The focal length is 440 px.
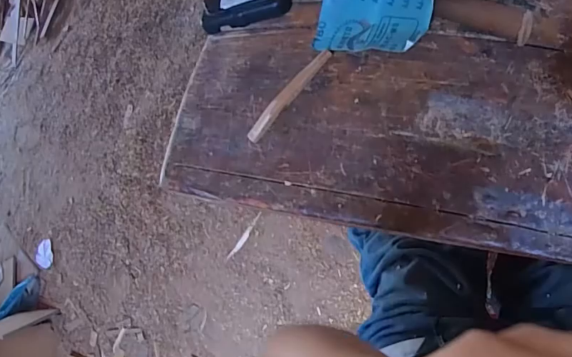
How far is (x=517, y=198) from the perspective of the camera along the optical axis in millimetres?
321

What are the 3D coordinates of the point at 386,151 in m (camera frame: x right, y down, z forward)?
(0.085, -0.023, 0.366)

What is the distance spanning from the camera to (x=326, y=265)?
4.139 ft

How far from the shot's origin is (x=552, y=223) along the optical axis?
1.012 feet

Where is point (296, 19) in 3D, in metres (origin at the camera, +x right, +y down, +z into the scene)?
(0.002, -0.165, 0.440)

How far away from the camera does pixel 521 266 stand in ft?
1.904

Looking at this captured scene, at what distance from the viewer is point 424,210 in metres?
0.342

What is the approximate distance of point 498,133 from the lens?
1.128ft

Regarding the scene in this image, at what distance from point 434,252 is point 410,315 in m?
0.094

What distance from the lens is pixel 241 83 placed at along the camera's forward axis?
43.6 cm

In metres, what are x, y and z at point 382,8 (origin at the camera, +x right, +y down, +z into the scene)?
(0.081, -0.163, 0.389)

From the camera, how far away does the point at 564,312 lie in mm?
448

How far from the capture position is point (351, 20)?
1.331 feet
